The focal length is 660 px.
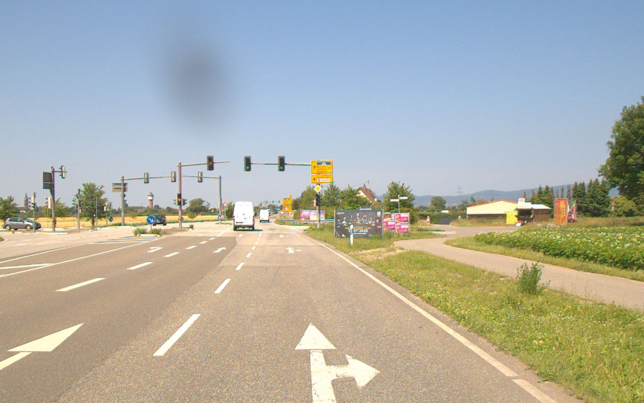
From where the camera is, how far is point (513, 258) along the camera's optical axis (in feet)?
81.9

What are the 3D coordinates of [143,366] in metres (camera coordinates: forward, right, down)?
(6.69, -1.83, 1.60)

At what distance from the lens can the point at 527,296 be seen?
41.2 ft

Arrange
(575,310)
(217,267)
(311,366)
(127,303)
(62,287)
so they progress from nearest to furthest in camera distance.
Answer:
1. (311,366)
2. (575,310)
3. (127,303)
4. (62,287)
5. (217,267)

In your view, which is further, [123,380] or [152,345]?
[152,345]

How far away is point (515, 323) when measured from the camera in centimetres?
821

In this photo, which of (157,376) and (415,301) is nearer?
(157,376)

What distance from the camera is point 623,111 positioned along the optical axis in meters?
60.2

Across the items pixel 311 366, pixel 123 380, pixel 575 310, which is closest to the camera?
pixel 123 380

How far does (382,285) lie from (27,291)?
24.6 ft

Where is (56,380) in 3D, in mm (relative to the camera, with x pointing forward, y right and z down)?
(6101, -2472, 1587)

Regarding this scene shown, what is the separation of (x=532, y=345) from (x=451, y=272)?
1070 centimetres

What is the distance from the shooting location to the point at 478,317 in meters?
9.13

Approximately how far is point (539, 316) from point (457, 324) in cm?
112

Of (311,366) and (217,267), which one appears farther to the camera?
(217,267)

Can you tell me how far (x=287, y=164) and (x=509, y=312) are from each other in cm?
5442

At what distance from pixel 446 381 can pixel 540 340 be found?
1.72 meters

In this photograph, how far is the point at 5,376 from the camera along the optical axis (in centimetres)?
625

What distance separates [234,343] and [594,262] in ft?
55.0

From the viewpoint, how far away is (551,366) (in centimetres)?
654

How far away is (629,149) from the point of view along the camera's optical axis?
57643 millimetres

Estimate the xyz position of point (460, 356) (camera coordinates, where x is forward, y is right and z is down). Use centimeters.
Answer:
(724, 152, 162)

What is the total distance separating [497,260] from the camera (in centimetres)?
2381
